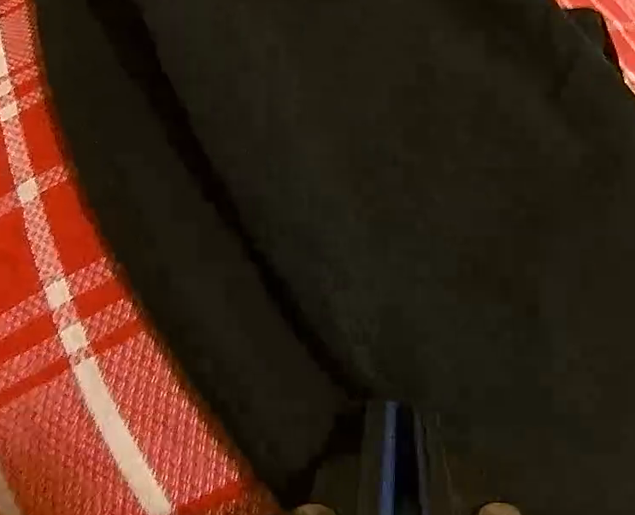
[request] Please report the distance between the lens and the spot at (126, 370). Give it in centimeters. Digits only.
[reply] 12.7
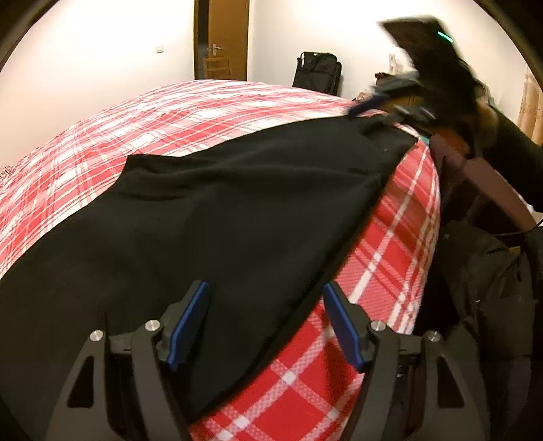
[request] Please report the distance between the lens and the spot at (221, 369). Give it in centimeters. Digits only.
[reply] 9.2
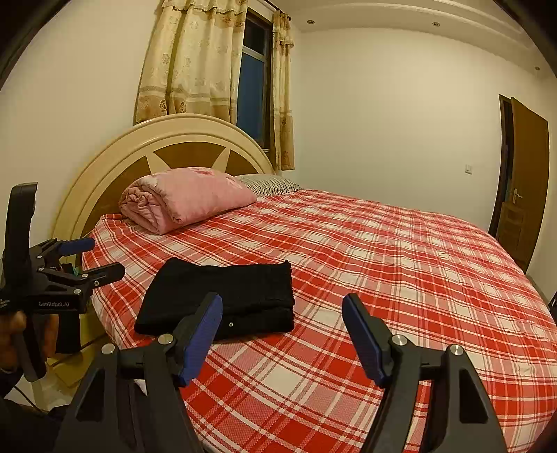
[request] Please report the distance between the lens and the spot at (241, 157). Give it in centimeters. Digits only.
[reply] 160.6
